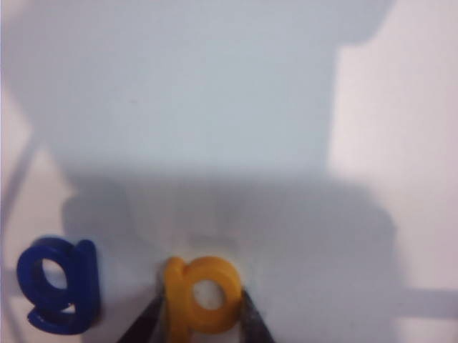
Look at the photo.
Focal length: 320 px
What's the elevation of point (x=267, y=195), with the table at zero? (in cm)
0.0 cm
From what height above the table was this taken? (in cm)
8.3 cm
